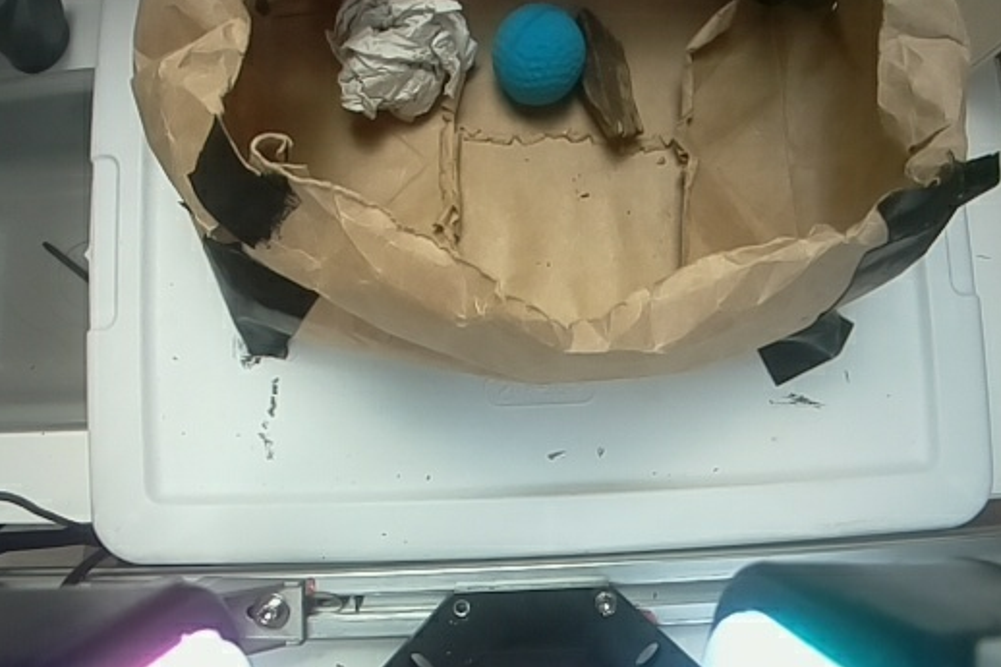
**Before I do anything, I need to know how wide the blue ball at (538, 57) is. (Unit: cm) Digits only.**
4.0

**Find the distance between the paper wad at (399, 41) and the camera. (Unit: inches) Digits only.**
10.2

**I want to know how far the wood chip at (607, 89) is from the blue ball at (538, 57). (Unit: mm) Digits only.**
37

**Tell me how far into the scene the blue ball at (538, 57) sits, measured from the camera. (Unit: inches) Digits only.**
10.4

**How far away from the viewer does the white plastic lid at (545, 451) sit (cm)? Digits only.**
28.9

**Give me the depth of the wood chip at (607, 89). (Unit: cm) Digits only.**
27.9

